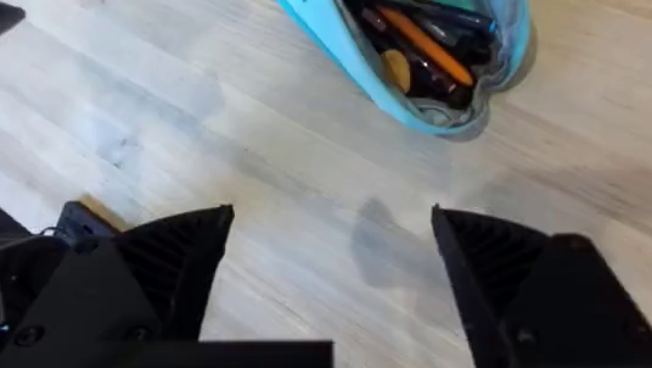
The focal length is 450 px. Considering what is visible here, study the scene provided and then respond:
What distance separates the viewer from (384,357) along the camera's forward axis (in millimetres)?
386

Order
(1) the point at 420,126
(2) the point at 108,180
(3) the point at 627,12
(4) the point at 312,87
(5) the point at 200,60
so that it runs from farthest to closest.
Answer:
(2) the point at 108,180, (5) the point at 200,60, (4) the point at 312,87, (3) the point at 627,12, (1) the point at 420,126

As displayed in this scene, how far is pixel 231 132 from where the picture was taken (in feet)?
1.435

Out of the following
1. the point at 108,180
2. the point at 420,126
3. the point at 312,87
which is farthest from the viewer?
the point at 108,180

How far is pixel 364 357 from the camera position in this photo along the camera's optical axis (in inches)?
15.45

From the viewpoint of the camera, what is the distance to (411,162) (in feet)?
1.232

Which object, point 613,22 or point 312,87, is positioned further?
point 312,87

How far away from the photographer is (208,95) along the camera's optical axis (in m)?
0.446

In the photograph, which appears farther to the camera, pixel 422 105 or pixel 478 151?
pixel 478 151

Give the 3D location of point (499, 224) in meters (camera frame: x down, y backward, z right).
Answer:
(0.015, -0.159, 0.062)

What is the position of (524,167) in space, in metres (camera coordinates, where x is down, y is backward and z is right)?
(-0.013, -0.344, 0.154)

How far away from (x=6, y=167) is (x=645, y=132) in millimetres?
667

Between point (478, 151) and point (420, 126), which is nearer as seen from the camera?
point (420, 126)

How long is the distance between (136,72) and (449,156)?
1.116 feet

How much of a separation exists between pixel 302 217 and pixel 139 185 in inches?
7.57

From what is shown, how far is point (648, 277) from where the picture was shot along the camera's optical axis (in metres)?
0.316

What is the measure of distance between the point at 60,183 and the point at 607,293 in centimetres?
55.7

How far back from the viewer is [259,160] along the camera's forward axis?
16.80 inches

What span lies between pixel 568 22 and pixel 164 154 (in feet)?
1.269

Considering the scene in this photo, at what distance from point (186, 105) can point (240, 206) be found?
0.395 feet

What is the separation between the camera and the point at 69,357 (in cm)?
10.4

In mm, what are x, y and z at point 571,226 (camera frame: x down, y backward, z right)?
(32, -334, 184)

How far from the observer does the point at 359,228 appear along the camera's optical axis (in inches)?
15.44
